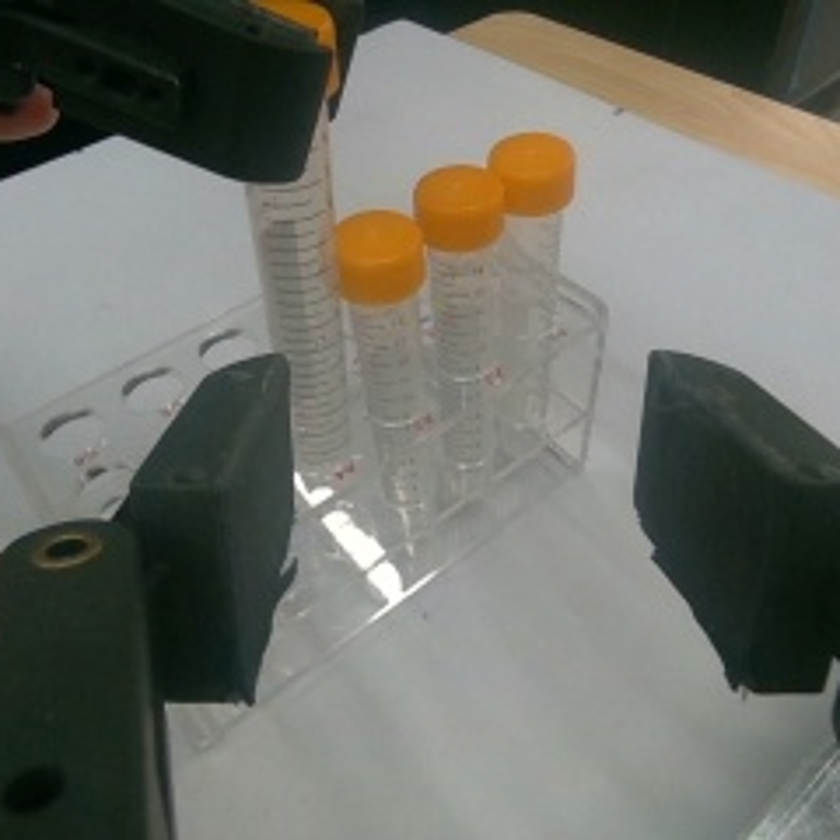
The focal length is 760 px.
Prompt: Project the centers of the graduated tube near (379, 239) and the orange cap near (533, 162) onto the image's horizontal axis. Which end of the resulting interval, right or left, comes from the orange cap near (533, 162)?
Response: Right.

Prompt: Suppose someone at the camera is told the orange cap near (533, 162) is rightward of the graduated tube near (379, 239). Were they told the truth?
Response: Yes.

